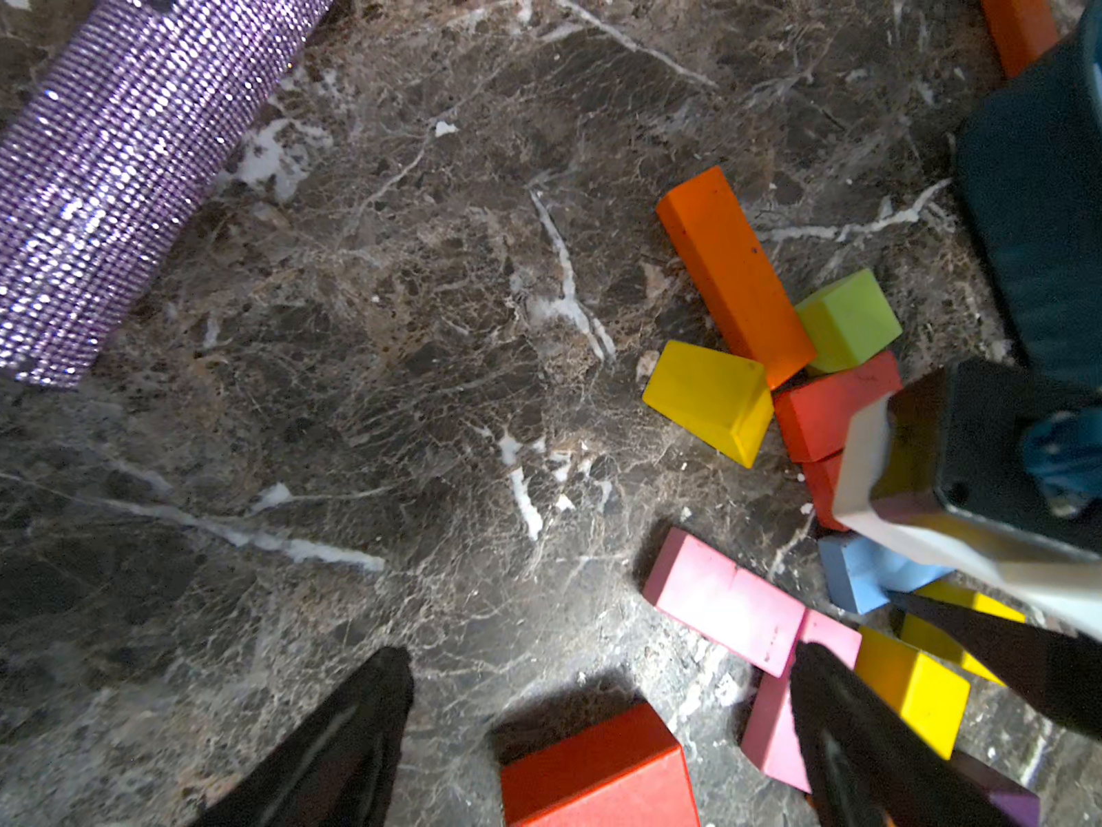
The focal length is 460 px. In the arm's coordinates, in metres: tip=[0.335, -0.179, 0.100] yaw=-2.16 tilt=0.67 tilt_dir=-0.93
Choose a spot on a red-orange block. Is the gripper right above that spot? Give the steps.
Red-orange block: pixel (595, 774)
Going straight down, the gripper lands at: (536, 580)
Offset right in the image ≈ 0.016 m
Offset up in the image ≈ -0.053 m
Image right, in the arm's axes = (cos(yaw), sin(yaw)) = (cos(-2.16), sin(-2.16)) = (-0.556, -0.831)
Image up, in the arm's axes = (-sin(yaw), cos(yaw)) = (0.831, -0.556)
Move = offset right × image right + offset up × image up = 0.016 × (-0.556, -0.831) + (-0.053) × (0.831, -0.556) = (-0.053, 0.016) m
New position = tip + move = (0.335, -0.179) + (-0.053, 0.016) = (0.282, -0.163) m
Distance to move = √((-0.053)² + 0.016²) = 0.055 m
Lined up (within 0.02 m)? 0.055 ≥ 0.02, so no
